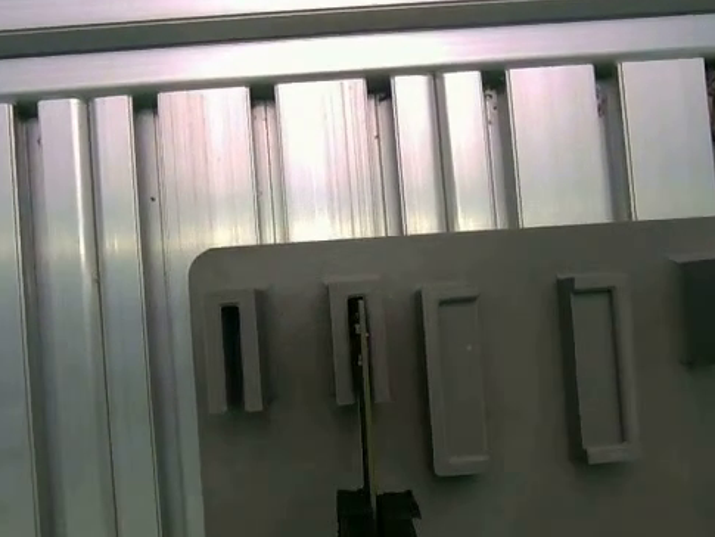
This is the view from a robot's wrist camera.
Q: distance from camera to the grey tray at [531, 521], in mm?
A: 186 millimetres
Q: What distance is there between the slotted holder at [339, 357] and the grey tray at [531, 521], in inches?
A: 3.2 inches
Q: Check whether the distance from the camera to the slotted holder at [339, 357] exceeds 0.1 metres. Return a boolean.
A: True
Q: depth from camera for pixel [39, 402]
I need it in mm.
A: 188 millimetres
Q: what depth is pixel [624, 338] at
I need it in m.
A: 0.183 metres
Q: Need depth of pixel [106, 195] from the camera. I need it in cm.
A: 19.5 centimetres
